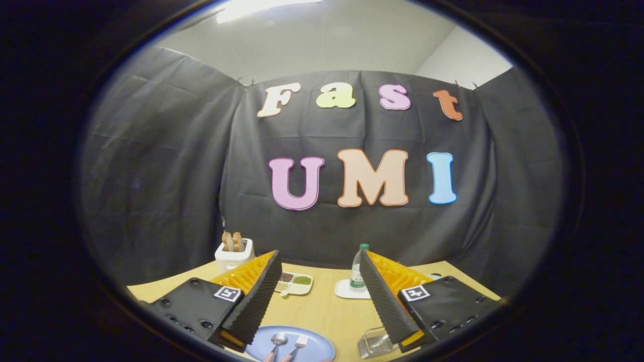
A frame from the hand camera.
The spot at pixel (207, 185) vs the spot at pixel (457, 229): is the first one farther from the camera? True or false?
True

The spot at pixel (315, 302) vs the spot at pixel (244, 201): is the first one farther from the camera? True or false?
False

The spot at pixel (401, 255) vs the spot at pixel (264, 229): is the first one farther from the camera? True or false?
False

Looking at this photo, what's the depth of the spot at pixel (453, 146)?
68.0cm

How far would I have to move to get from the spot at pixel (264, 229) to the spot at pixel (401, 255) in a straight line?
71.4cm

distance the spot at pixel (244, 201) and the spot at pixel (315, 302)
68.4cm

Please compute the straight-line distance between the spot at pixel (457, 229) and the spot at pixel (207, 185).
140.9cm

